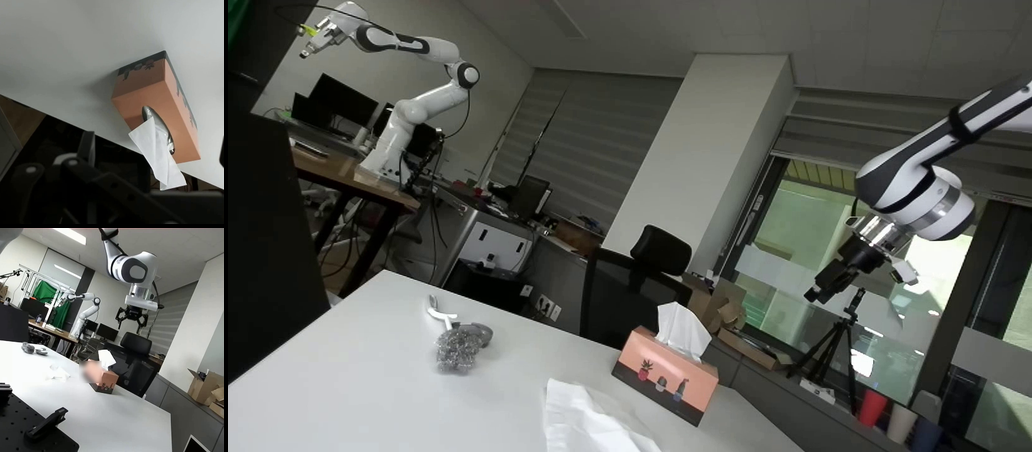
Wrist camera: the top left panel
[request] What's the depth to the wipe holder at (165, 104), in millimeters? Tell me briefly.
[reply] From the lens, the wipe holder at (165, 104) is about 456 mm away.
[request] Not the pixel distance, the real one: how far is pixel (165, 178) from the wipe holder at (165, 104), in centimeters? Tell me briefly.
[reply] Measured in 3D, the distance from pixel (165, 178) to the wipe holder at (165, 104) is 14.6 cm.
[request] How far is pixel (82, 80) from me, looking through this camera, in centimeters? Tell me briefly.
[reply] In this image, the depth of pixel (82, 80) is roughly 61.2 cm.
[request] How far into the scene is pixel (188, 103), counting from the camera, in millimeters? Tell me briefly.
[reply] The distance from the camera to pixel (188, 103) is 598 mm.
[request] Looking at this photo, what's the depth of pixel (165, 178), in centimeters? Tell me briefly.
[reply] The distance between the lens and pixel (165, 178) is 45.6 cm.
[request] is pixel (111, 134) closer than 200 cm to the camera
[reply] Yes
